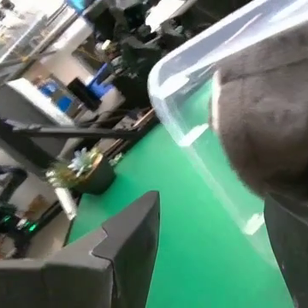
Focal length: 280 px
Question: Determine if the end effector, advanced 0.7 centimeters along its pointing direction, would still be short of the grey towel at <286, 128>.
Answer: yes

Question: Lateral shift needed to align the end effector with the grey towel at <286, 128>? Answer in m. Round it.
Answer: 0.03 to the right

